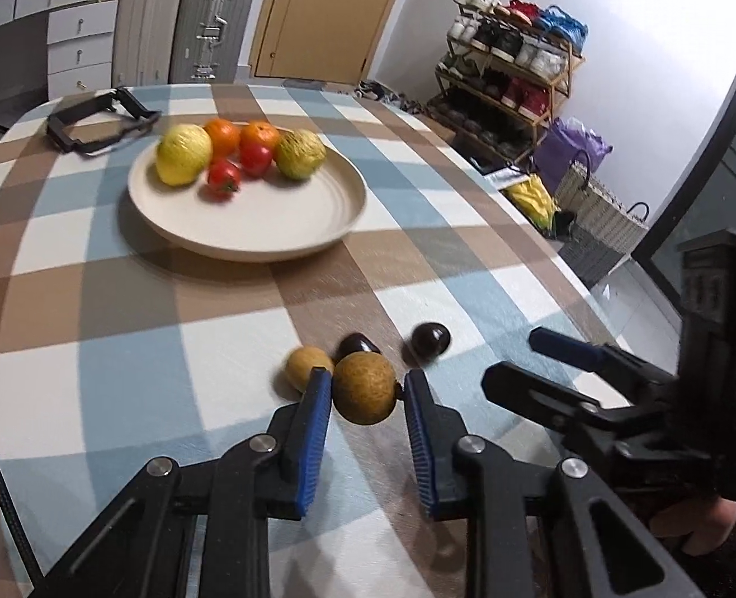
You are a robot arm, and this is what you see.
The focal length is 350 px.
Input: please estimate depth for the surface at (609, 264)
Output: approximately 1.016 m
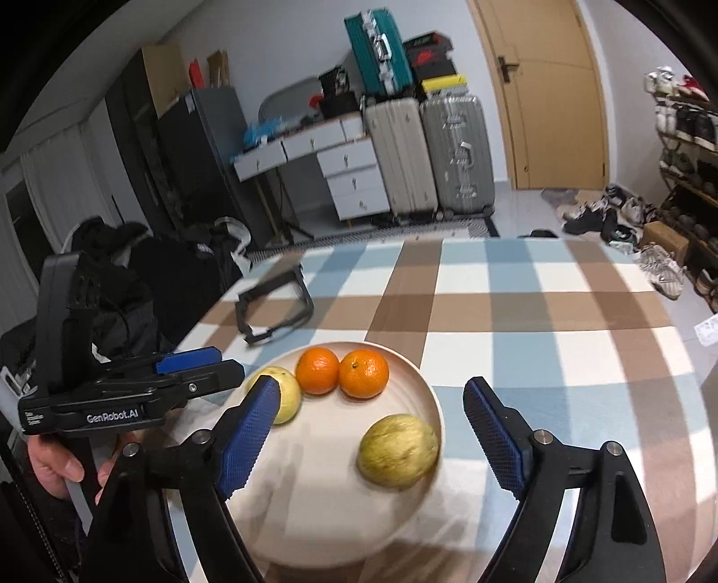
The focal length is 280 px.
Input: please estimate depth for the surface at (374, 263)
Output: approximately 0.414 m
